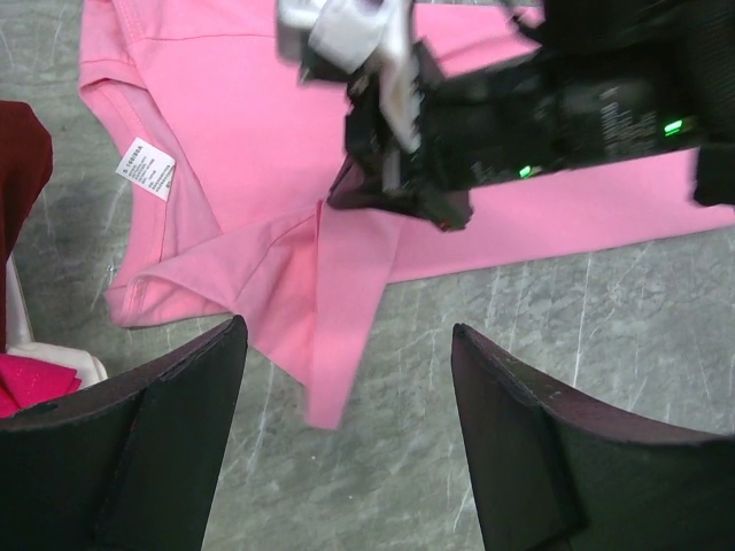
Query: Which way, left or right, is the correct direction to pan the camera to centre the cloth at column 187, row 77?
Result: left
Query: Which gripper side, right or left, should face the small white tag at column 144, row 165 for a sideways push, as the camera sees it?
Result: left
